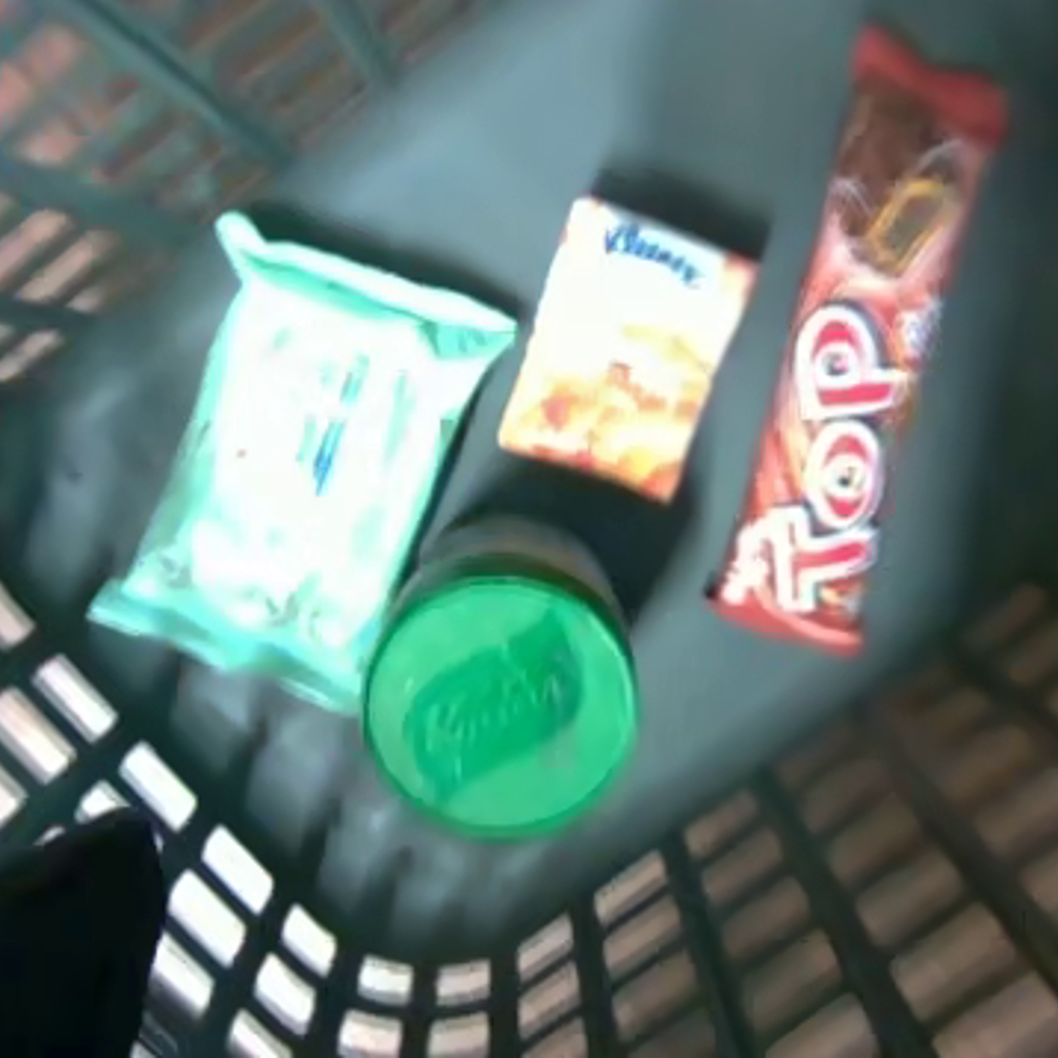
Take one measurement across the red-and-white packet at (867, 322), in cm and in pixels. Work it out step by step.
True size ≈ 17.5 cm
Edges: (784, 637), (935, 69)
Size in the image = √((935 - 784)² + (637 - 69)²) = 588 px
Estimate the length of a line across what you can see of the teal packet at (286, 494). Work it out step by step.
True size ≈ 12.4 cm
Edges: (222, 670), (369, 270)
Size in the image = √((369 - 222)² + (670 - 270)²) = 426 px
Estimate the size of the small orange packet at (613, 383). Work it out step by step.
True size ≈ 6.9 cm
Edges: (583, 471), (668, 228)
Size in the image = √((668 - 583)² + (471 - 228)²) = 257 px
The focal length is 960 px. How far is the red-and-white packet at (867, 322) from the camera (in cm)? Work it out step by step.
Distance from the camera = focal length × true size / size in the image = 960 × 17.5 / 588 = 28.6 cm
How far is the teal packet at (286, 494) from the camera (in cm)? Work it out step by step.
Distance from the camera = focal length × true size / size in the image = 960 × 12.4 / 426 = 27.9 cm
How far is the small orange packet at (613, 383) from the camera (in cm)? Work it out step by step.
Distance from the camera = focal length × true size / size in the image = 960 × 6.9 / 257 = 25.8 cm
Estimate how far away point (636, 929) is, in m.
0.282
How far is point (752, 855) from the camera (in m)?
0.277
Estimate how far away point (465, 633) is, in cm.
21.7
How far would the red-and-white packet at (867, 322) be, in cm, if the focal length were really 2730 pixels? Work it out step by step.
Distance from the camera = focal length × true size / size in the image = 2730 × 17.5 / 588 = 81.2 cm
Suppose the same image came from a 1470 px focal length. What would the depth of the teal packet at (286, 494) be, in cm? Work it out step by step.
Distance from the camera = focal length × true size / size in the image = 1470 × 12.4 / 426 = 42.8 cm
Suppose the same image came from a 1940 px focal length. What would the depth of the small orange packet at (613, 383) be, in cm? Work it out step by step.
Distance from the camera = focal length × true size / size in the image = 1940 × 6.9 / 257 = 52.1 cm
